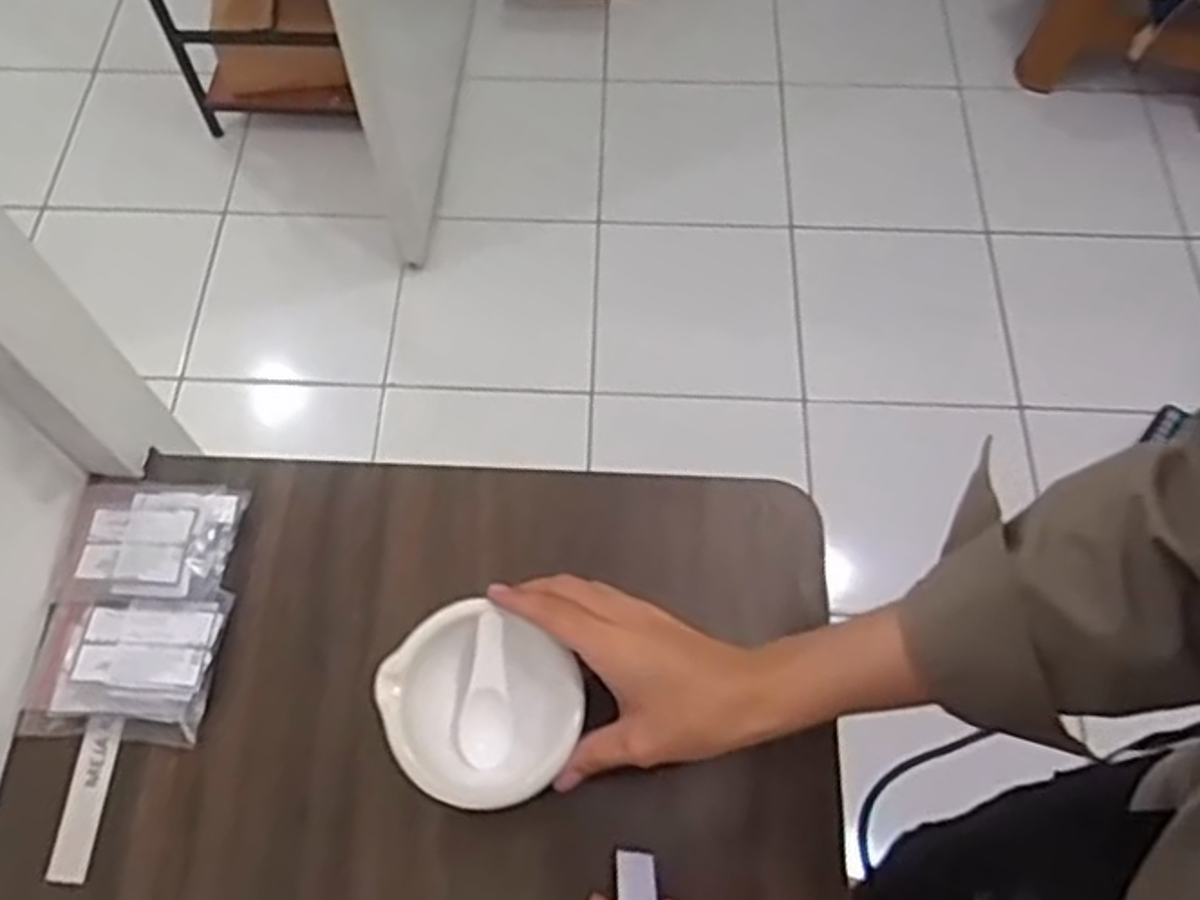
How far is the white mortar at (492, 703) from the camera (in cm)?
53.5
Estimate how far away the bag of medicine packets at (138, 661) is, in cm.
56.6
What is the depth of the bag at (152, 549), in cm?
59.1
